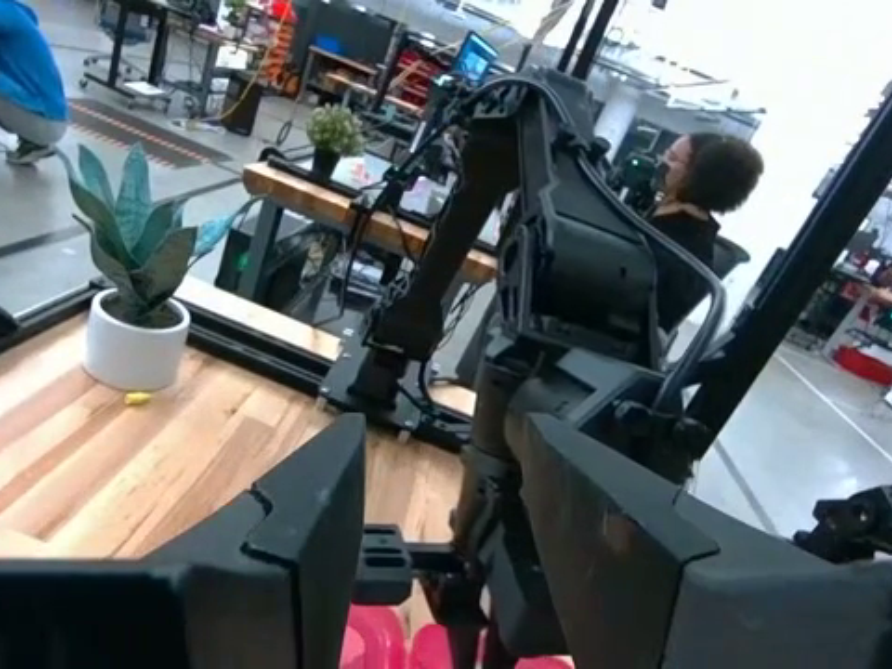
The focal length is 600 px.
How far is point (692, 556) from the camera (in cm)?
5.9
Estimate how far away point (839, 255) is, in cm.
60.4
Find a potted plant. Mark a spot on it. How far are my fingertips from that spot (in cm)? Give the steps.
Where the fingertips would meet: at (455, 444), depth ≈ 11.0 cm
Potted plant: at (335, 136), depth ≈ 195.2 cm
Ahead = object depth - fingertip depth = 195.2 - 11.0 = 184.2 cm
Right of the fingertips ≈ -21.9 cm
Down from the fingertips ≈ -67.8 cm
Total distance = sqrt(ahead^2 + right^2 + down^2) = sqrt(184.2^2 + (-21.9)^2 + (-67.8)^2) = 197.5 cm
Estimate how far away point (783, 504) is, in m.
2.95
